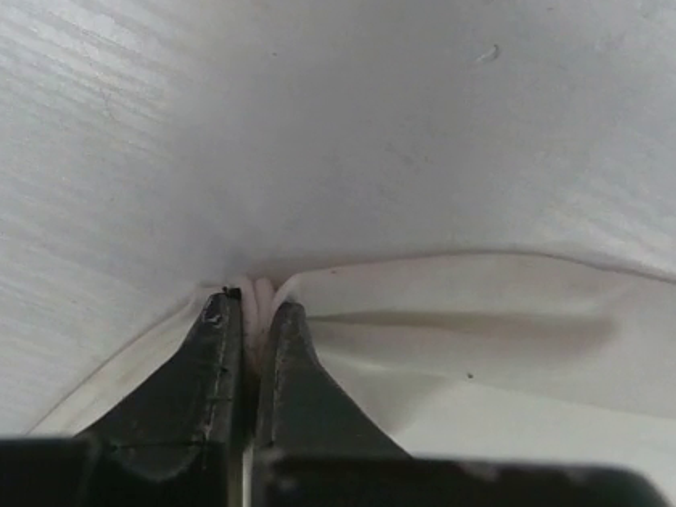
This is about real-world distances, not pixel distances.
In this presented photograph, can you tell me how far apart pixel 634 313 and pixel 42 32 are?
0.436ft

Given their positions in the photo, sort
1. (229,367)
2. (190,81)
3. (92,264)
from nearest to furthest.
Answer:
1. (229,367)
2. (190,81)
3. (92,264)

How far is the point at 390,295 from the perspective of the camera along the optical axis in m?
0.15

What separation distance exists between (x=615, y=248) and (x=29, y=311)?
126 mm

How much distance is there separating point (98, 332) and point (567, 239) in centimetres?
10.3

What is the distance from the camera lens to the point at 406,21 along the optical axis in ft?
0.39

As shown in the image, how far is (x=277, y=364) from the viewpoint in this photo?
104mm

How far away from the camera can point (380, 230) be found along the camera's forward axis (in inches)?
5.61

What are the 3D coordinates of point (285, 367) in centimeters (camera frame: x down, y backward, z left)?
(1.7, -10.3, 0.8)

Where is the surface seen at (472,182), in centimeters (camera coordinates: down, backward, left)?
(-1.4, -13.8, -2.6)

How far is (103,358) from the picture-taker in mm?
157

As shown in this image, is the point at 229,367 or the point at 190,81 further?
the point at 190,81

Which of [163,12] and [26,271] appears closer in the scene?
[163,12]

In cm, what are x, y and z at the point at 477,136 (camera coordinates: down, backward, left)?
(-2.2, -13.2, -2.6)

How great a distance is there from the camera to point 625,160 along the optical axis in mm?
137

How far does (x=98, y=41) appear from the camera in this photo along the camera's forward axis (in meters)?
0.12

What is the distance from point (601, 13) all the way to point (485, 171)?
3.4 centimetres

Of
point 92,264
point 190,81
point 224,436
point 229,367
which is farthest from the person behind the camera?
point 92,264

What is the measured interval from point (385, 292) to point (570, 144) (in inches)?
1.85

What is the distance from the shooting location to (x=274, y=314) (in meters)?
0.13

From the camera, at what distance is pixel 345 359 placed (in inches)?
6.30

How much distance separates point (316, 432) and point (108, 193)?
76 mm

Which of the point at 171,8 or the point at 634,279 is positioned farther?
the point at 634,279
